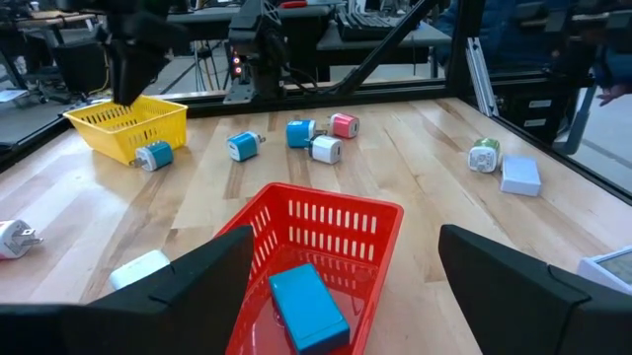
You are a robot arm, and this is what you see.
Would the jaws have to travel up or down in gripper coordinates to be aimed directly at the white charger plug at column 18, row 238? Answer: Shift down.
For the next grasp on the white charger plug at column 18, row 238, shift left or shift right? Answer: Going by the photo, left.
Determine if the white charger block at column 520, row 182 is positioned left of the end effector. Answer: no
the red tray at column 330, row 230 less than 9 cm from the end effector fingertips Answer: no
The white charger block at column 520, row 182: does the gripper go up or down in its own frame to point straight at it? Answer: Move down.
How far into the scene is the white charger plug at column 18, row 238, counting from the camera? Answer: Around 28.4 cm.
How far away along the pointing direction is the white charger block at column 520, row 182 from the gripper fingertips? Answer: The white charger block at column 520, row 182: 21.2 cm.
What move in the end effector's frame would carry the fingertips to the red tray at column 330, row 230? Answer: The gripper should go 0.1 cm left, 7.2 cm down and 13.4 cm forward.
